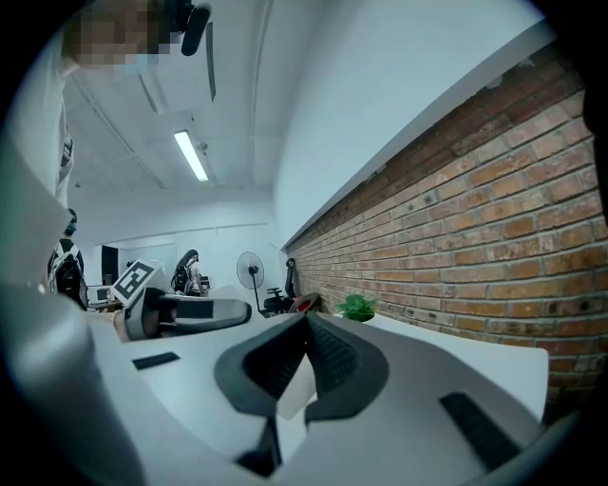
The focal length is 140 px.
Farther one, point (337, 167) or point (250, 200)?
A) point (337, 167)
B) point (250, 200)
-> B
Point (327, 161) — depth?
A) 2.9 ft
B) 1.6 ft
-> A
Guess how far point (280, 228) is from the lens.
A) 9.5 ft
B) 18.4 ft
-> A
distance from camera to point (398, 151)?
A) 2.7 ft
B) 1.6 ft
C) 0.5 ft
D) 0.9 ft
-> B
What's the range from the camera to point (186, 160)?
A) 7.8 ft
B) 3.4 ft
C) 5.1 ft
-> A
